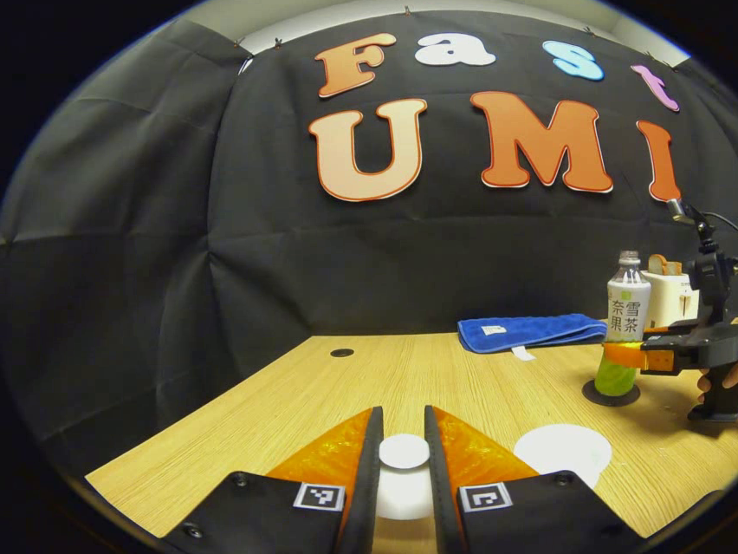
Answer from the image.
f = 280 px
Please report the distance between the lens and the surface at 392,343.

0.672 metres

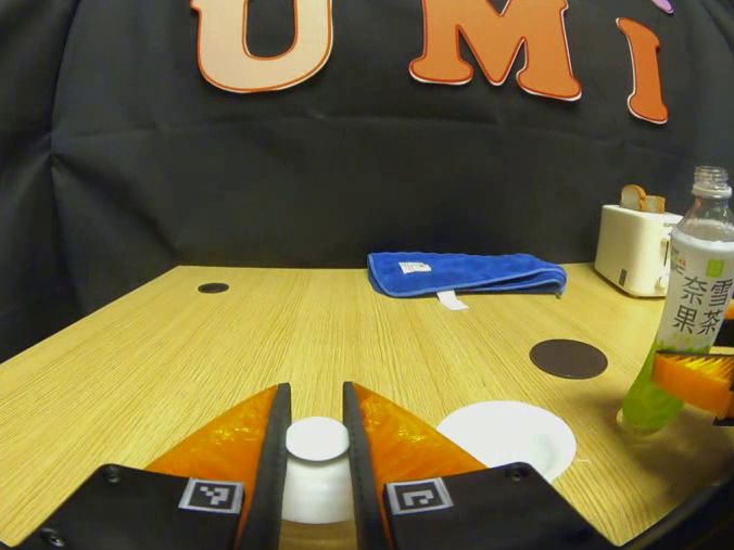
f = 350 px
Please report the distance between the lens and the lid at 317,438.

0.109 metres

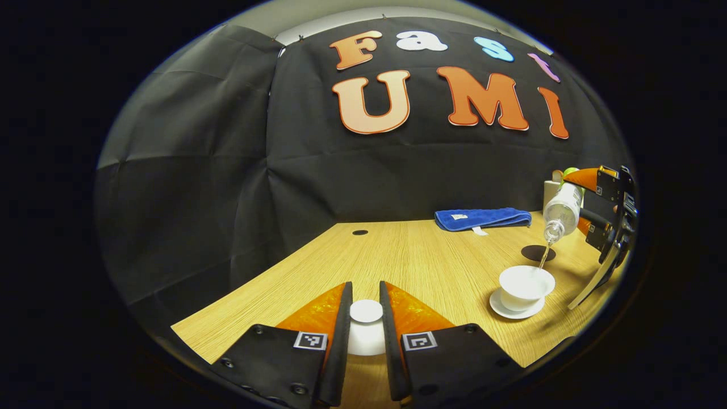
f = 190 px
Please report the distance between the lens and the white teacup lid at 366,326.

0.089 metres

